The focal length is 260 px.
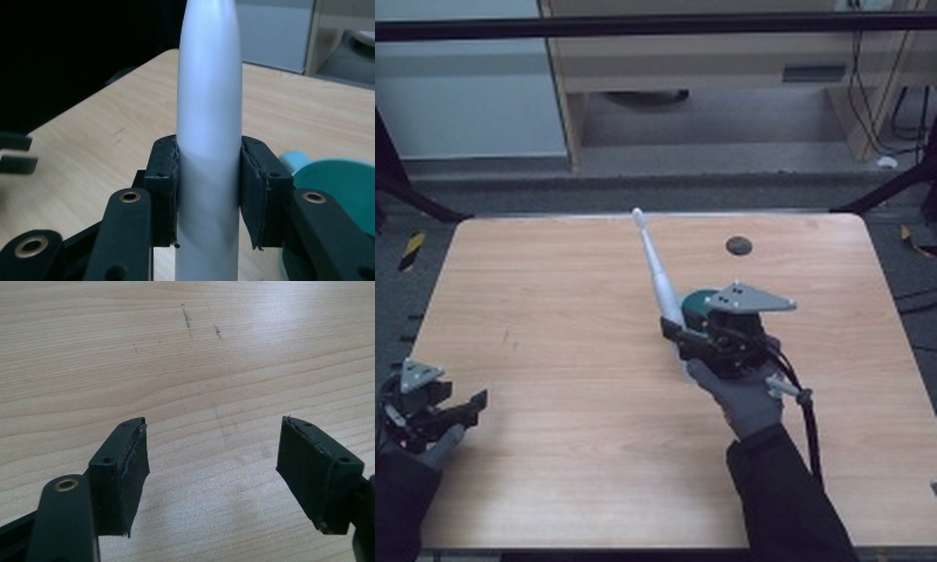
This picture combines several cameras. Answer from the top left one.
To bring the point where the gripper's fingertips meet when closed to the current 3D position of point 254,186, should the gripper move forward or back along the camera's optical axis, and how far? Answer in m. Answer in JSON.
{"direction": "back", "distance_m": 0.033}

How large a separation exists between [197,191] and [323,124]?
1.065 feet

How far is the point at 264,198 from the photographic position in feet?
0.243

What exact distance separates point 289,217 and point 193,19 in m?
0.070

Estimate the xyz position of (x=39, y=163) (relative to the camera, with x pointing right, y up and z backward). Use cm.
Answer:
(-22.7, -3.5, -38.8)

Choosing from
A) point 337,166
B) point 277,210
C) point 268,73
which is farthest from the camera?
point 268,73

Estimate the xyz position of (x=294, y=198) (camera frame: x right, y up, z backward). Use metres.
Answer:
(0.029, -0.016, -0.069)

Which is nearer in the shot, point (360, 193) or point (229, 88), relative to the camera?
point (229, 88)

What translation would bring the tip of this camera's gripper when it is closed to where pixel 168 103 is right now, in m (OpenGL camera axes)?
(-0.042, 0.072, -0.340)

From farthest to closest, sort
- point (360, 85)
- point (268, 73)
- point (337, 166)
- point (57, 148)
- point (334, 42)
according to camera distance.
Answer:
point (334, 42), point (360, 85), point (268, 73), point (57, 148), point (337, 166)

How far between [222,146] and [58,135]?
1.374 feet

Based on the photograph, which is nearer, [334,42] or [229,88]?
[229,88]

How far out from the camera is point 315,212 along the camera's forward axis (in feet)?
0.207

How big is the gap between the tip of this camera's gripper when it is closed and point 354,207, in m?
0.161

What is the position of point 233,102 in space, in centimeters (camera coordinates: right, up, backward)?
(1.6, 1.3, -8.9)

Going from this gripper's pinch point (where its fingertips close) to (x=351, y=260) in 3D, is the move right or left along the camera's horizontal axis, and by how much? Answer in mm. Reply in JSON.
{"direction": "right", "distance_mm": 24}

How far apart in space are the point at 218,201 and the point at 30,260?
0.058 meters

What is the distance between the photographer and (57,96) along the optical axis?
100.2 centimetres

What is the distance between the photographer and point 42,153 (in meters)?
0.404

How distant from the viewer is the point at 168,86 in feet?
1.623

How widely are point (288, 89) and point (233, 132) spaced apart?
377mm

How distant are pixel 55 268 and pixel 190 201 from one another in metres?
0.047

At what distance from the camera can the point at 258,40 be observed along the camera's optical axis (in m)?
1.261

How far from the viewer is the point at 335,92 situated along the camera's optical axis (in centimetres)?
39.9

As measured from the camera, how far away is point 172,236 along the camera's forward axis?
7.8cm

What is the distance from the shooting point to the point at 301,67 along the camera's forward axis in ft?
3.818

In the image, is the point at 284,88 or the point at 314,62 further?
the point at 314,62
